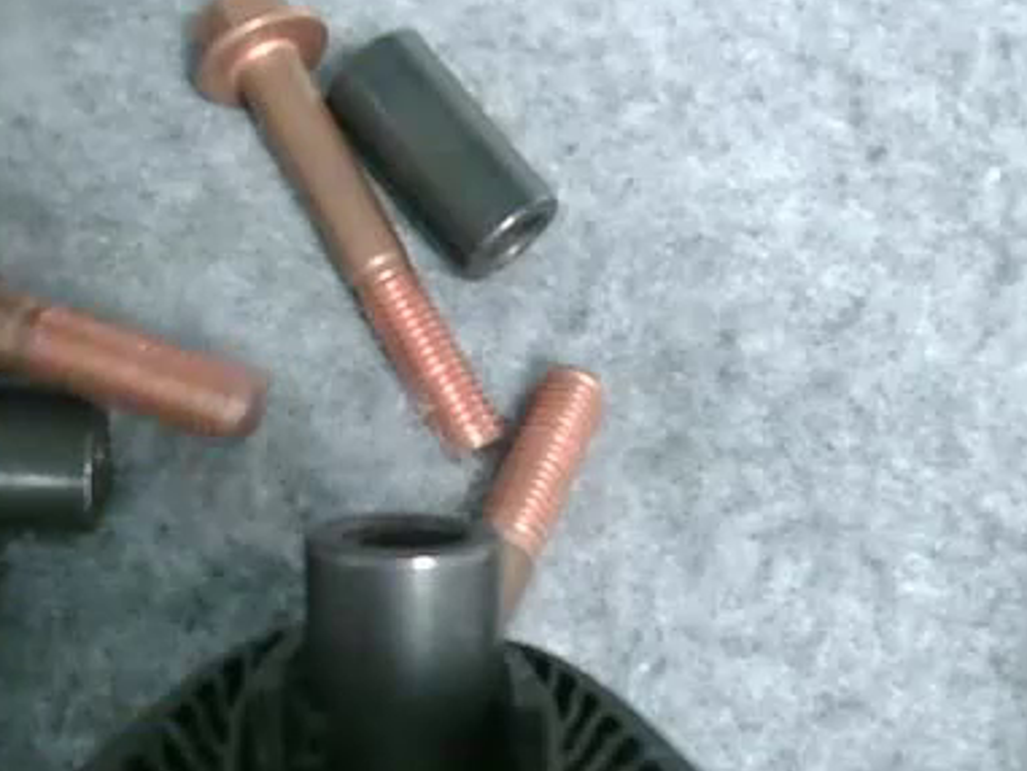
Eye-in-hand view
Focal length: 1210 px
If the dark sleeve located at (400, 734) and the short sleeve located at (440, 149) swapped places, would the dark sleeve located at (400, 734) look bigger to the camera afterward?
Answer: No.
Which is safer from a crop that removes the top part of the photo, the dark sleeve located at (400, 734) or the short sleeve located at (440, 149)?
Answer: The dark sleeve.
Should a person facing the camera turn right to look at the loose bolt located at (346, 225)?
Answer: Yes.
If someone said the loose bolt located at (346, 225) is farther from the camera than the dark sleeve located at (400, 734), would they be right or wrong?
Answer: Right.
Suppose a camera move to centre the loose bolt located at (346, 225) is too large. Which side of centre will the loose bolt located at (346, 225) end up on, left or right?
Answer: Right.
